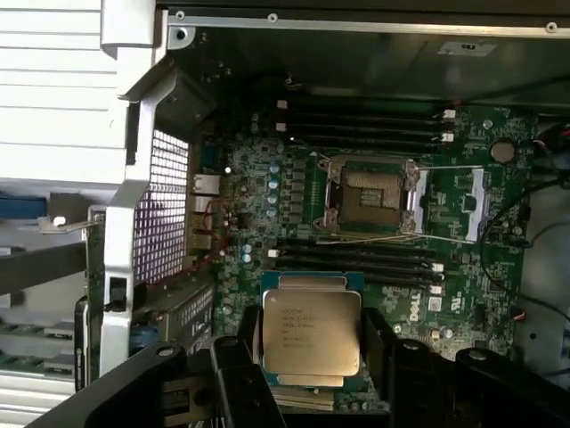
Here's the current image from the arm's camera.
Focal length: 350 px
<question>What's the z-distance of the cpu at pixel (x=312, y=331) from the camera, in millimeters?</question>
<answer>135 mm.</answer>
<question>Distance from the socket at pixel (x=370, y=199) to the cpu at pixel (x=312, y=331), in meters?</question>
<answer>0.215 m.</answer>
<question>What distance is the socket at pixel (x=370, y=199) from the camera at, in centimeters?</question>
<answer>32.9 cm.</answer>
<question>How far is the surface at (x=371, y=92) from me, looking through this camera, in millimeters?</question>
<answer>316 mm.</answer>
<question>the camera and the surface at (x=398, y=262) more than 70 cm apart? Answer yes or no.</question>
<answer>No.</answer>
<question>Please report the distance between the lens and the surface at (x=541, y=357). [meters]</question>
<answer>0.338 m.</answer>
